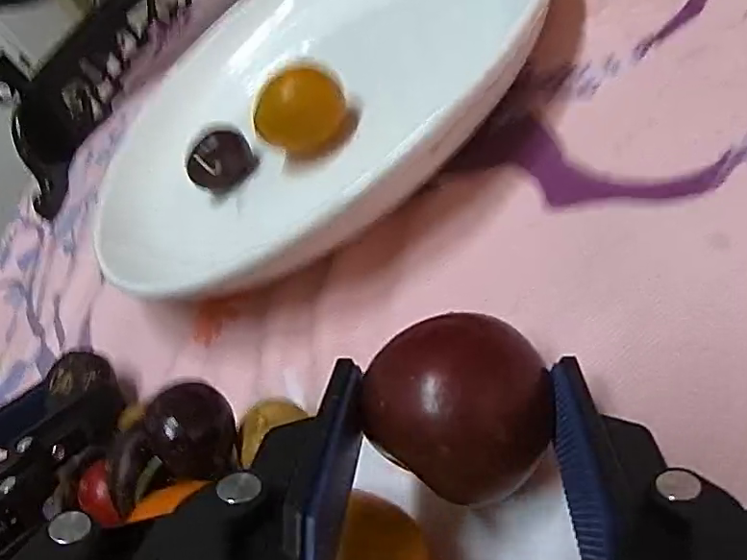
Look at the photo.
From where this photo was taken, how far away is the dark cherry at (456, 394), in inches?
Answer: ~4.2 inches.
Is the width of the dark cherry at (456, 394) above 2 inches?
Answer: No.
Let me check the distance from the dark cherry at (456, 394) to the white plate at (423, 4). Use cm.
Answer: ~22.5 centimetres.
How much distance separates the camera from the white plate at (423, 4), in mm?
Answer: ~280 millimetres.
